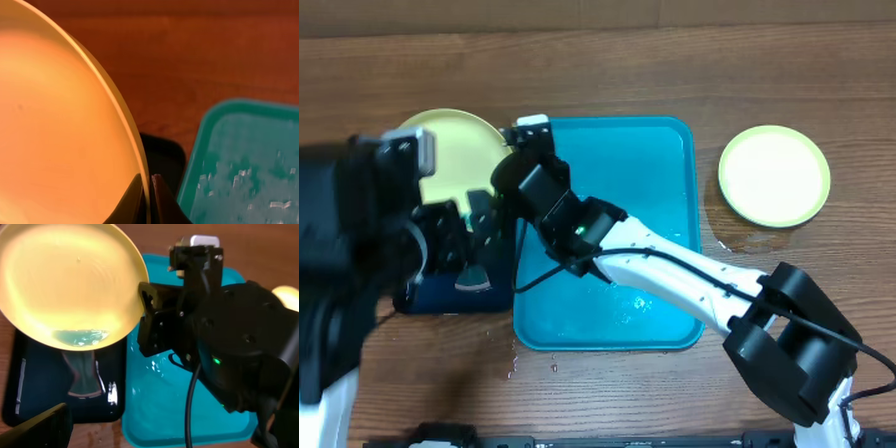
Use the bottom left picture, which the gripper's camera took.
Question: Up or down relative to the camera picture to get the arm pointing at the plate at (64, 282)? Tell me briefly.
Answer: Up from the camera's view.

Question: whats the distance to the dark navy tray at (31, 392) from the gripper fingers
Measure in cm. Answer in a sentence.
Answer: The gap is 36.8 centimetres.

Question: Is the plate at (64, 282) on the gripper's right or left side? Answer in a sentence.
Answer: I'm going with left.

